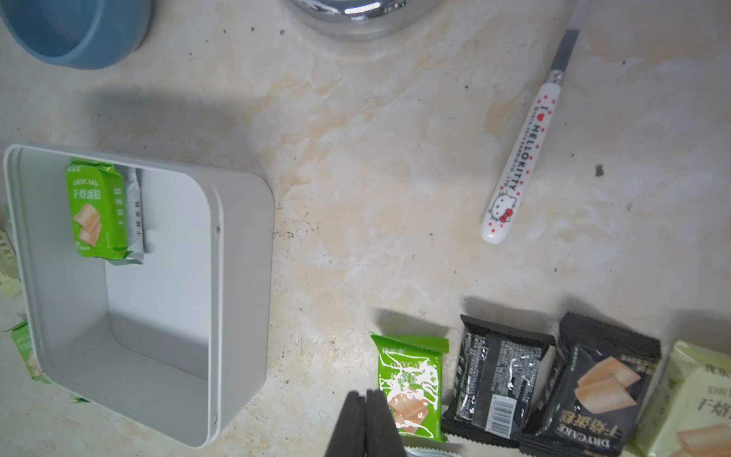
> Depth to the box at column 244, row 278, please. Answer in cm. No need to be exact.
18cm
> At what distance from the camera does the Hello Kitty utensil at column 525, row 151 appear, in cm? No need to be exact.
15cm
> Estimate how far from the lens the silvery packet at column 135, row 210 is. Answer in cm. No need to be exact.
23cm
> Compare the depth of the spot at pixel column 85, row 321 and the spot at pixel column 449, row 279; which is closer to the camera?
The spot at pixel column 449, row 279
